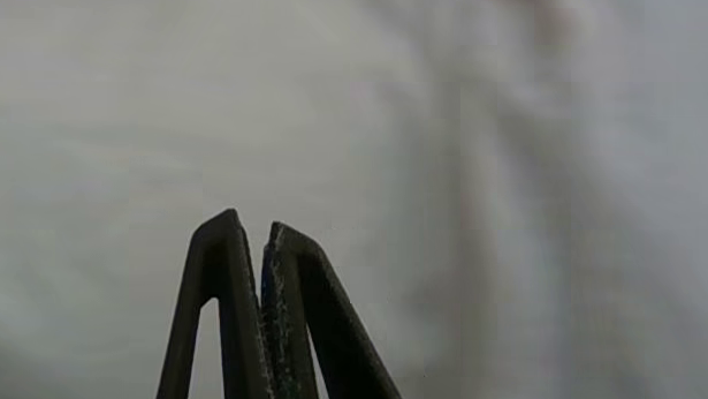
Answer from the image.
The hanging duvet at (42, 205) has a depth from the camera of 9.7 inches.
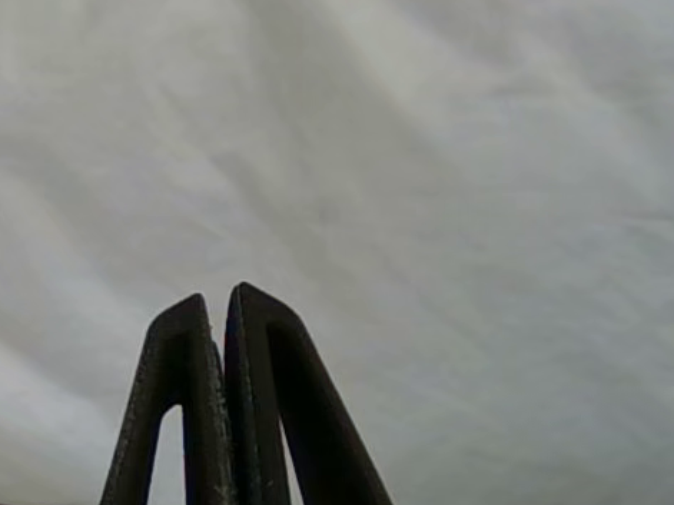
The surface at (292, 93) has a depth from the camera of 15.4 inches.
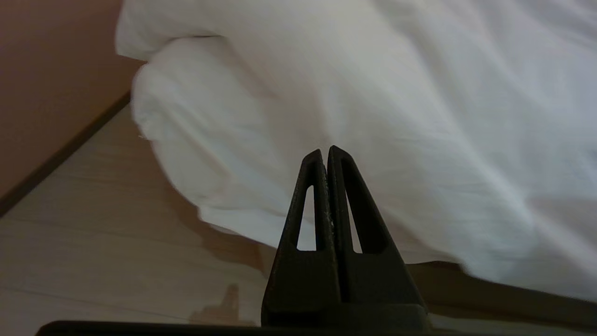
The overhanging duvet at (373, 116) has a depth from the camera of 11.4 inches.
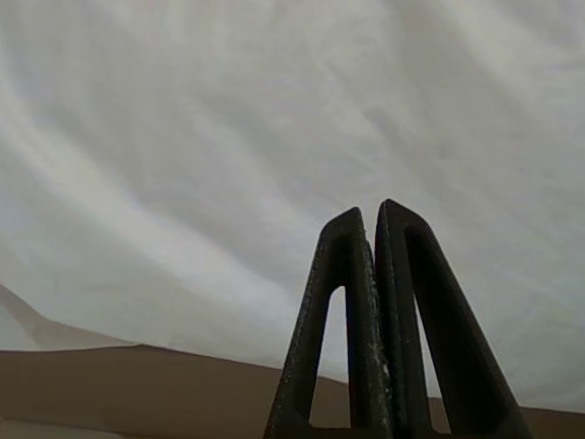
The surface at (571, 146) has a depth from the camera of 14.0 inches.
